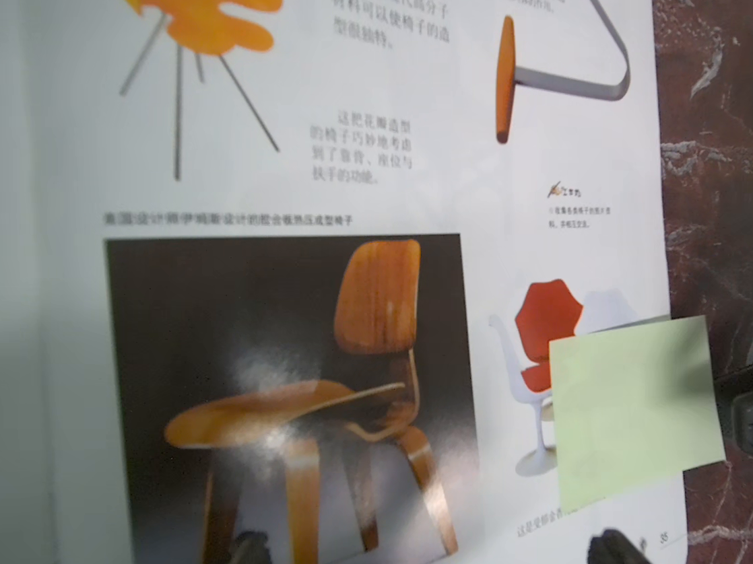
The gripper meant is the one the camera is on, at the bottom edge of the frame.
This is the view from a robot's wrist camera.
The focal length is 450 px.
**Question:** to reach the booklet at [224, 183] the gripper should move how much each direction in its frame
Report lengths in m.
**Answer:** left 0.043 / up 0.064 / forward 0.032

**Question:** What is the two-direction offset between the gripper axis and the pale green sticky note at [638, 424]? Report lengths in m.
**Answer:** right 0.075 / down 0.024

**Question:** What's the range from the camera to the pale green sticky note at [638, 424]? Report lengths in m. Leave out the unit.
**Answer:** 0.161

